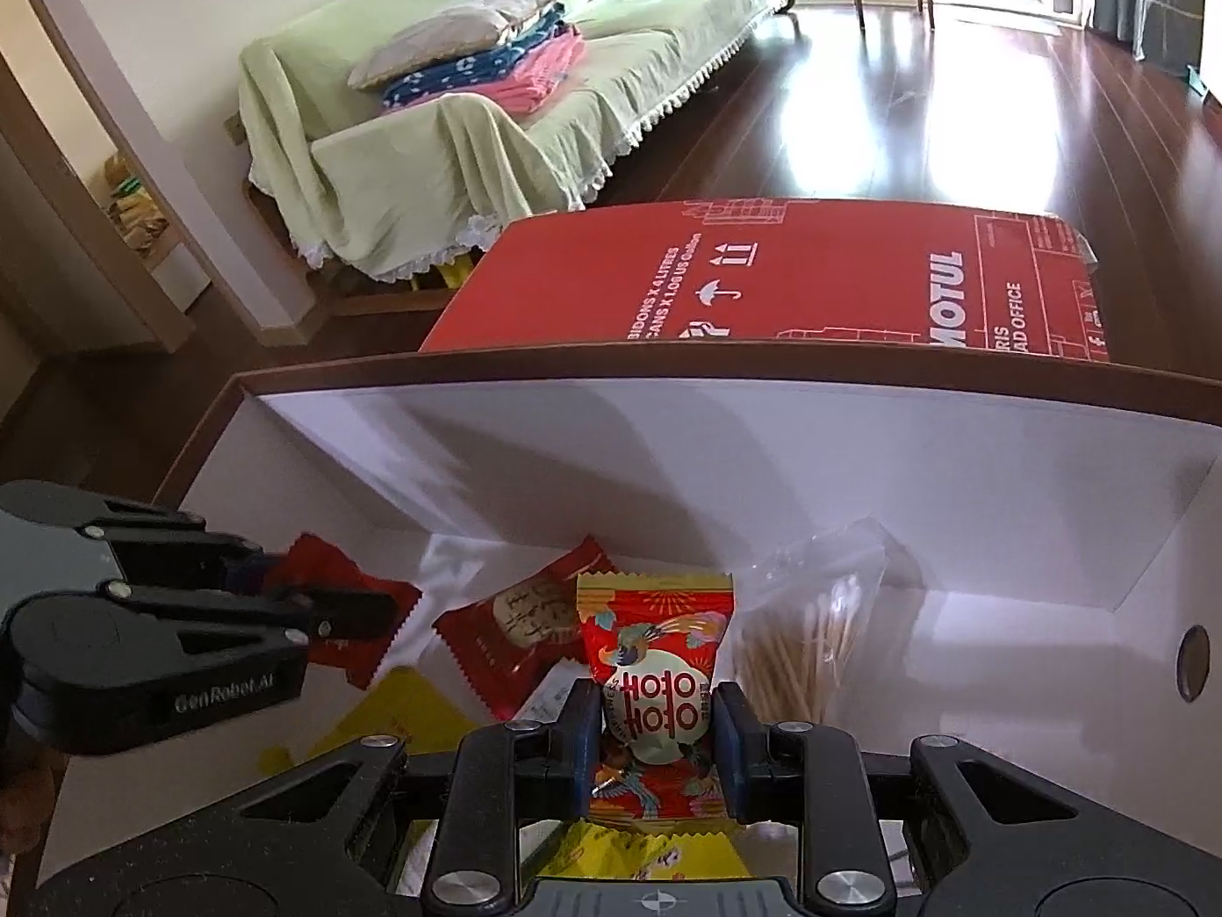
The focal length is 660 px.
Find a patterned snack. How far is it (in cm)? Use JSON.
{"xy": [651, 632], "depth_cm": 14.0}
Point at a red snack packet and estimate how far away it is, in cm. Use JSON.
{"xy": [506, 640], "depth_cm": 23.1}
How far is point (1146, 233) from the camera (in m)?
1.23
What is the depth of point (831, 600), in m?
0.20
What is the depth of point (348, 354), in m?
1.65
